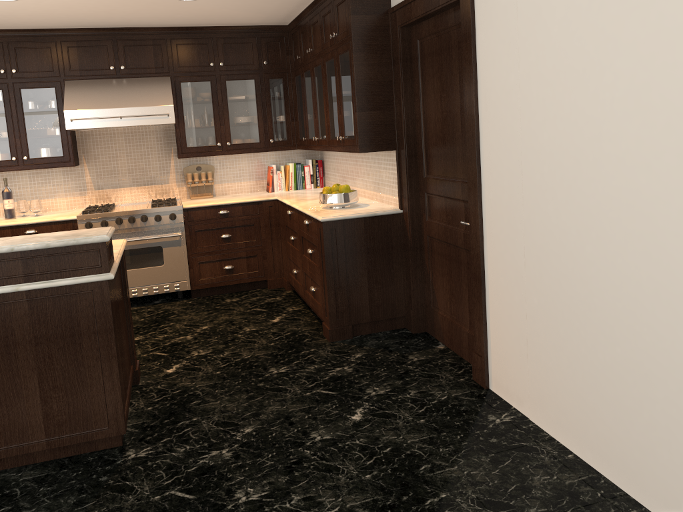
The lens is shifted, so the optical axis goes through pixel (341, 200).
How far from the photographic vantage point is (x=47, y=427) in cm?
280

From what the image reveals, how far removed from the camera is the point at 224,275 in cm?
569

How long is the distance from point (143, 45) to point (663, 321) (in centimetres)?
497

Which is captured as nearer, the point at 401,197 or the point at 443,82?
the point at 443,82

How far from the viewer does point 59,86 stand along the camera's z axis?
5386 millimetres

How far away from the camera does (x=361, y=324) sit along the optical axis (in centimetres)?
434

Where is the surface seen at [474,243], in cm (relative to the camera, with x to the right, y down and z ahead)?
(75, 24, 333)

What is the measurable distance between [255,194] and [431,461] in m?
3.88

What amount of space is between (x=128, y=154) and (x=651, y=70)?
5.02 m

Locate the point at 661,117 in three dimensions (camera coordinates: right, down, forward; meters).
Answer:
(1.09, -0.28, 2.01)

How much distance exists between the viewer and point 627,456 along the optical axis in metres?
2.33

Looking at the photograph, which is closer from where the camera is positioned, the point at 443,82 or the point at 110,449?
the point at 110,449

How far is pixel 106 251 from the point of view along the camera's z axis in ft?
9.18

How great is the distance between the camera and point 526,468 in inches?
101

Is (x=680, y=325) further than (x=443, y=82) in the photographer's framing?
No

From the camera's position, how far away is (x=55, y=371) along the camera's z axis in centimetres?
279

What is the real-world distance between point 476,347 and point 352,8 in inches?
94.0

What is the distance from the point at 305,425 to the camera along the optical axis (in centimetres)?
307

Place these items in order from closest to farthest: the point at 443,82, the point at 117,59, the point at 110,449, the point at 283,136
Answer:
the point at 110,449
the point at 443,82
the point at 117,59
the point at 283,136

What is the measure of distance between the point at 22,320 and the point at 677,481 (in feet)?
9.14

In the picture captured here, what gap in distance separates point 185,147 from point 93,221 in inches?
43.6

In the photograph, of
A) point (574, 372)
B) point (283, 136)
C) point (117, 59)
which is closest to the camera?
point (574, 372)

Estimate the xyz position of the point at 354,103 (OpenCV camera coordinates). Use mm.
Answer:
(93, -690, 4197)
